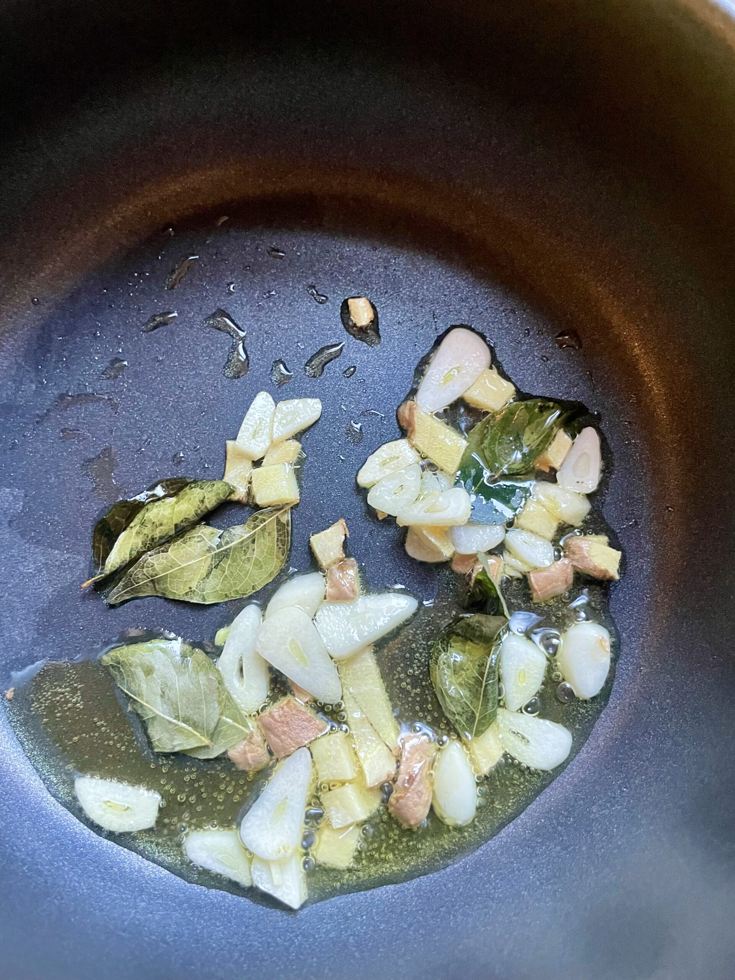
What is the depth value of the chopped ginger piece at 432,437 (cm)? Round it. The depth is 13 cm.
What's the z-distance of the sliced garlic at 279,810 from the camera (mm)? About 119 mm.
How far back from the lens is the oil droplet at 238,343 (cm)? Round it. 14 cm from the camera.
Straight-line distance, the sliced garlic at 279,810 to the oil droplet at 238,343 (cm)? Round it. roughly 8 cm
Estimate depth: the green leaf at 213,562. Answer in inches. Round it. It's roughly 5 in from the lens.
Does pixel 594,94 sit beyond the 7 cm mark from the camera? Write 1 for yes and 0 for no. 1
